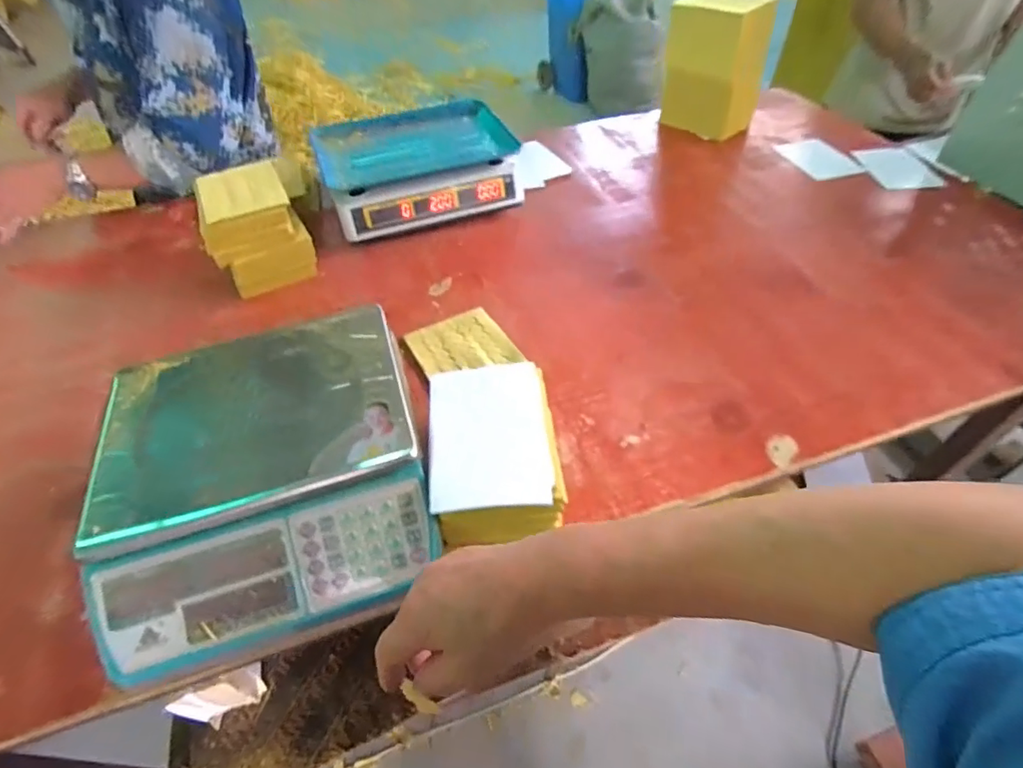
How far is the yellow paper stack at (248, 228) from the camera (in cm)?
79.2
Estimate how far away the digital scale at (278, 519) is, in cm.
51.6
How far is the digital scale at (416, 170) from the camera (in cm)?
91.3
